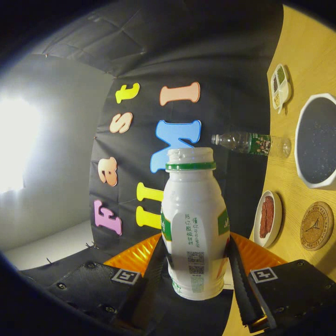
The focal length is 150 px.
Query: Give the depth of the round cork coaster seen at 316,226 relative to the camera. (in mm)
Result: 119
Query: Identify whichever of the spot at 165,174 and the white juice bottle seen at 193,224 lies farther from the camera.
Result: spot at 165,174
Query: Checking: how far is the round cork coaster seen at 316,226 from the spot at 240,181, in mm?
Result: 614
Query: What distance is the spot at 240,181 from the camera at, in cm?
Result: 71.0
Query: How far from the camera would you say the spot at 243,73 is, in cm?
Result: 65.0
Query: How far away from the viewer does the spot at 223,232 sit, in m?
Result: 0.097
